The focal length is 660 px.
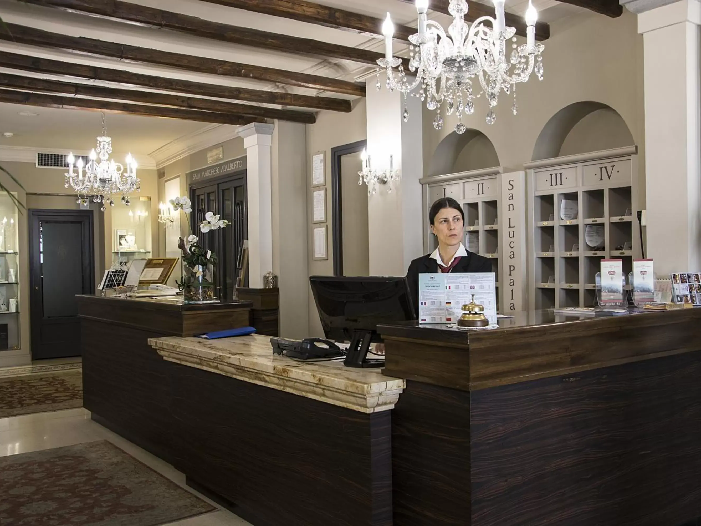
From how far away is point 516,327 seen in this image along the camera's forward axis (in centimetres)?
264

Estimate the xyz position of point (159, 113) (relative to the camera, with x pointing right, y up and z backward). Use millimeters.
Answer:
(-2179, 1711, -7609)

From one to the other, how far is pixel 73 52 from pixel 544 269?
4.35m

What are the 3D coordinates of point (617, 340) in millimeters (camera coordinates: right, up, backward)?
(1253, -362, -3114)

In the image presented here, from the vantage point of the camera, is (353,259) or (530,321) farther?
(353,259)

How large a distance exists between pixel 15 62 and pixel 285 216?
11.2ft

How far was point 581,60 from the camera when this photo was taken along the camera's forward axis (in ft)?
16.5

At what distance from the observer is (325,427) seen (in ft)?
9.65

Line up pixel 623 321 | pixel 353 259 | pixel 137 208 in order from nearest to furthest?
1. pixel 623 321
2. pixel 353 259
3. pixel 137 208

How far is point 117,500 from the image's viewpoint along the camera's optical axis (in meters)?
4.11

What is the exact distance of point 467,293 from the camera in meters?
2.76

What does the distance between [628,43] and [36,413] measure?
636cm

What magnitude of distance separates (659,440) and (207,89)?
17.0 ft

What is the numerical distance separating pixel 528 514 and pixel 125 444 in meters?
3.88

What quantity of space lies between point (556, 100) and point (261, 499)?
12.1ft

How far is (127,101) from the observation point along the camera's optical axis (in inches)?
283

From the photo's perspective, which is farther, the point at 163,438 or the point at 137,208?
the point at 137,208

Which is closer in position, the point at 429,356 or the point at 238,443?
the point at 429,356

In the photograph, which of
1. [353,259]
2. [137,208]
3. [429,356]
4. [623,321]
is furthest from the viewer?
[137,208]

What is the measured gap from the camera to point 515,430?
104 inches

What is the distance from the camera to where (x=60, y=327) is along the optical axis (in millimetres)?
11221

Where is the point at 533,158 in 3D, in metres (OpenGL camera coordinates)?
(1.49, 0.85, -5.41)

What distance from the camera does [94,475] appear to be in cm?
463
